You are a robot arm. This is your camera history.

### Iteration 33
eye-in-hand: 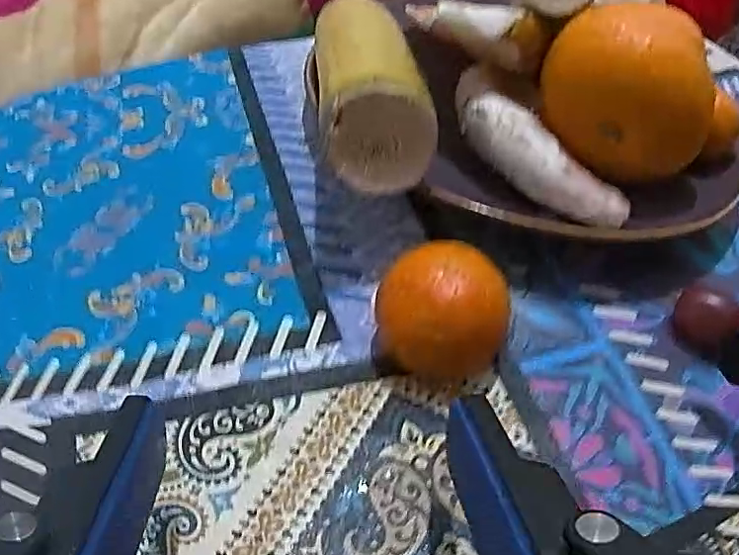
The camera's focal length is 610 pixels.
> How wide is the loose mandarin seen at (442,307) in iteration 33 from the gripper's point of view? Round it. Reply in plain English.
About 4 centimetres across.

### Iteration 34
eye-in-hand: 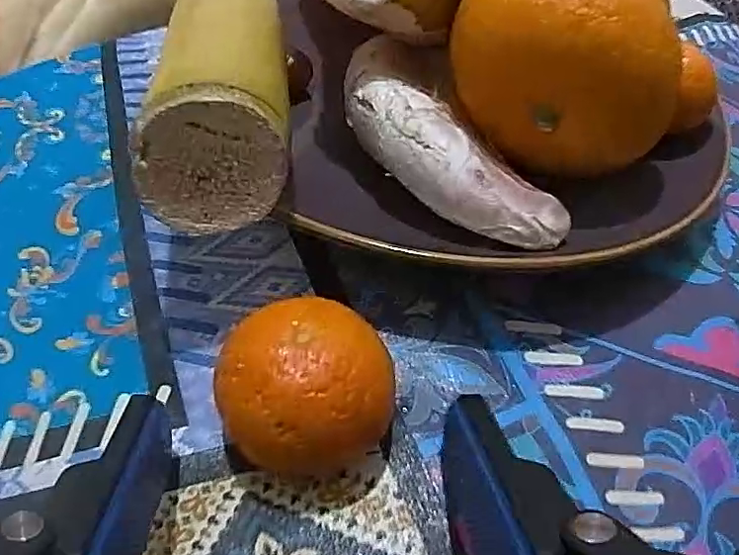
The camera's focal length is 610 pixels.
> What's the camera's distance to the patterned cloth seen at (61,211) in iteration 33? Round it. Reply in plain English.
Its depth is about 21 centimetres.
